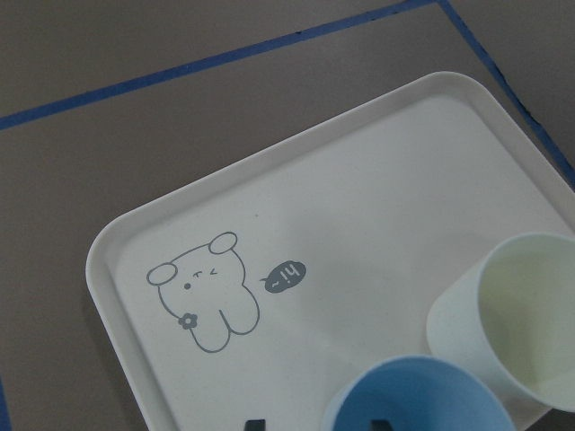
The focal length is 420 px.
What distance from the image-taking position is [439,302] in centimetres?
24.4

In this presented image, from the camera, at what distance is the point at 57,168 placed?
0.275 meters

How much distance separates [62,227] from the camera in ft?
0.854

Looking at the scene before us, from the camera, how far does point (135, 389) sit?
22.1cm

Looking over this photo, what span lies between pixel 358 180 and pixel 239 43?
14.5 centimetres

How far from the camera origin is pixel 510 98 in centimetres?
33.0

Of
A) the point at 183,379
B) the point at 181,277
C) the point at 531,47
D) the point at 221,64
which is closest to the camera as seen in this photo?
the point at 183,379

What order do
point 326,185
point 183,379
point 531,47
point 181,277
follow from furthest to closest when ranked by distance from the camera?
point 531,47, point 326,185, point 181,277, point 183,379

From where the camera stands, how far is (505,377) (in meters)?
0.179

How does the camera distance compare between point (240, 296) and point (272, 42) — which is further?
point (272, 42)

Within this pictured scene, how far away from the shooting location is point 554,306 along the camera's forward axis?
0.755ft

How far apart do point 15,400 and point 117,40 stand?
251mm

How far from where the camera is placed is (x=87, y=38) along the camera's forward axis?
0.315 meters

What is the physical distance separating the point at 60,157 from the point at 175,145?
0.247 feet

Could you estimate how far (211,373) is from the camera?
237mm

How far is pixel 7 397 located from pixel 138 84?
0.702 ft

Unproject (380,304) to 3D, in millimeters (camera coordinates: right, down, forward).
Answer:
(57, 54, 260)

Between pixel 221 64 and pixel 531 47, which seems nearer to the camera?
pixel 221 64

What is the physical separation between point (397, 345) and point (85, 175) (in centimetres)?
22.6

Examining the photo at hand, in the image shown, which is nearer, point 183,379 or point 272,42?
point 183,379

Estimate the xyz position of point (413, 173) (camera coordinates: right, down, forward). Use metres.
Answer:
(0.089, -0.031, 0.295)

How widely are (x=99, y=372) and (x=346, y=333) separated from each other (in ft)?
0.467

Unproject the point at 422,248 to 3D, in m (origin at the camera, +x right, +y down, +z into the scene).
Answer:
(0.089, 0.020, 0.276)
